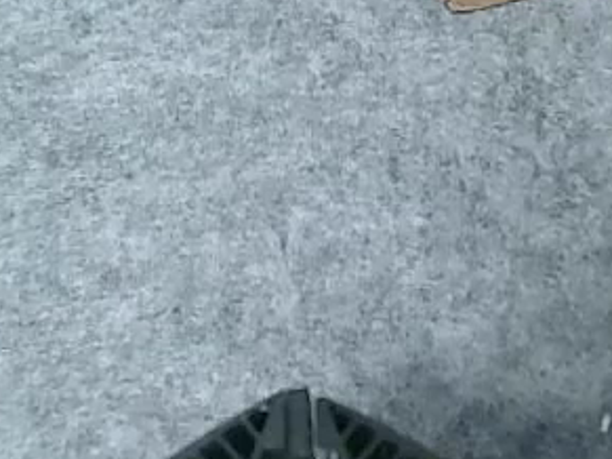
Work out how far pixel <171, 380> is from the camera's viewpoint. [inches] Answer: 7.3
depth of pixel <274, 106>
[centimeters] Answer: 21.5
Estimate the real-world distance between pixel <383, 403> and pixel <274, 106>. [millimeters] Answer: 74
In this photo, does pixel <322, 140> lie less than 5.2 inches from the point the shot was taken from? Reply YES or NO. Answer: NO
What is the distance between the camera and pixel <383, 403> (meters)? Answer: 0.178
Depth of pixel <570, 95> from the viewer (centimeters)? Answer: 20.8
